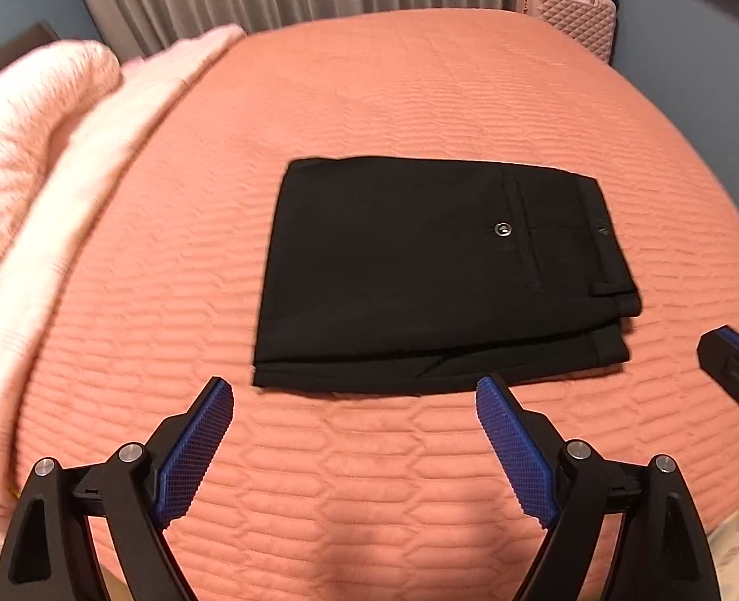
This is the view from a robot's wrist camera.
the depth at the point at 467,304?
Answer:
Roughly 11.2 inches.
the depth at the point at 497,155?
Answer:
Roughly 15.6 inches.
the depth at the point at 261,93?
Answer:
Roughly 23.9 inches.
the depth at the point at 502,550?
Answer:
Roughly 7.1 inches.
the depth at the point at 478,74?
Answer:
Roughly 21.7 inches.
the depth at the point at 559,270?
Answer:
Roughly 11.3 inches.
